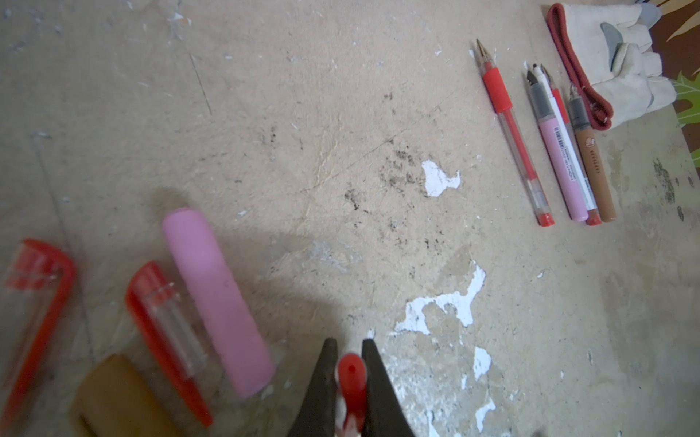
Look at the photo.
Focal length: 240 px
In this image, the depth of the surface at (x=357, y=260) is roughly 4.5 in.
The range from the camera to the surface at (x=212, y=270) is 3.0 in.
From the viewpoint of this photo, the surface at (x=93, y=348) is 2.9 in away.
